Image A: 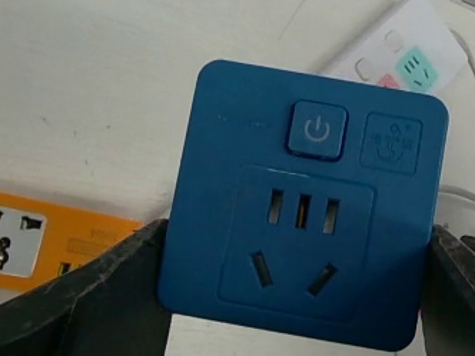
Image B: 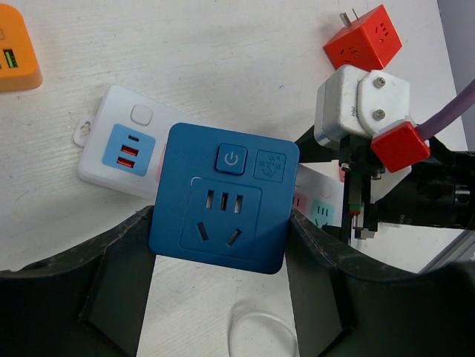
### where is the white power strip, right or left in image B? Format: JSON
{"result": "left"}

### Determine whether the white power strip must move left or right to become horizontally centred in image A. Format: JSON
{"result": "left"}

